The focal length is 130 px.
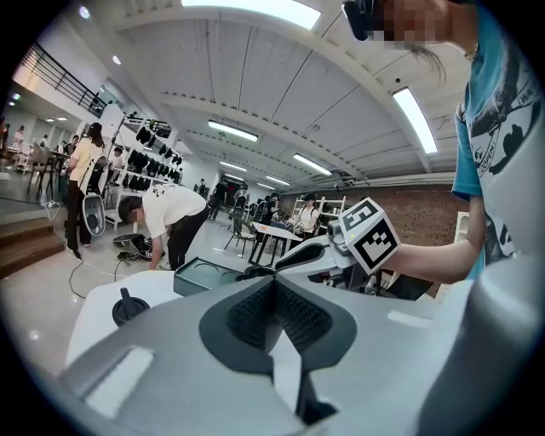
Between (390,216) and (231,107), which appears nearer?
(231,107)

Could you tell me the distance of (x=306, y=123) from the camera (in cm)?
214.4

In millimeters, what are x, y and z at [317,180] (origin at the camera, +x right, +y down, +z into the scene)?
(1525, -1236, 4336)

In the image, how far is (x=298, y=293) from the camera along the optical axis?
0.075 m

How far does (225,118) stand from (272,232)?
2.670 meters

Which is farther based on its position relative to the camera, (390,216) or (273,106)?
(390,216)

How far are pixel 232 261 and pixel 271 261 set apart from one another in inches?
29.54

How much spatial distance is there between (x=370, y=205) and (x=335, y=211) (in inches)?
150.34

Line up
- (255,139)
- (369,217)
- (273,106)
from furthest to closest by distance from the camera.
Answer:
(255,139) > (273,106) > (369,217)

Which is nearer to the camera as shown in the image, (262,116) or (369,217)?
(369,217)

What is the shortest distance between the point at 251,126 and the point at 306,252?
10.068 feet

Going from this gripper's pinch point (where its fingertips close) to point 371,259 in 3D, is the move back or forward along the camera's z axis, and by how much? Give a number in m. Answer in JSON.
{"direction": "forward", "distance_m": 0.024}

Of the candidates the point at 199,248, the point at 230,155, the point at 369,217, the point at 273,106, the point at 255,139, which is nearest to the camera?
the point at 369,217

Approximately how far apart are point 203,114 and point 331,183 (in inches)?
163.08

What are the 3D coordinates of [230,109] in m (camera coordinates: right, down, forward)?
(-0.891, -2.159, 2.114)

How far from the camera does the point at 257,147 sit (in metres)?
3.632

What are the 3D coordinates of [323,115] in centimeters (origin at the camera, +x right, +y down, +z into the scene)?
(84.3, -171.4, 180.4)

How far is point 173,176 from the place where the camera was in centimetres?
289.5

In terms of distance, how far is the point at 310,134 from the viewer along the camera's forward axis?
8.132ft

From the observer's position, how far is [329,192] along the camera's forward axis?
444.6cm

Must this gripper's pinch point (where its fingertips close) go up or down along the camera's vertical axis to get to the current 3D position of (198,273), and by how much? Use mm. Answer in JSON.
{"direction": "down", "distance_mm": 140}

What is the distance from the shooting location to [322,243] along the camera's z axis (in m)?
0.220

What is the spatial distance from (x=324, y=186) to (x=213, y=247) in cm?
399.2

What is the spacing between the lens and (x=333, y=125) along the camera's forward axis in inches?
77.35

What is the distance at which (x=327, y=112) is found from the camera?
1716 millimetres

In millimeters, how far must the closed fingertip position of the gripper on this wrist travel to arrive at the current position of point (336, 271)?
105

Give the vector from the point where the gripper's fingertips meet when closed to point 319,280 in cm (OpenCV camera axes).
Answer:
(6.1, 4.6, 6.6)
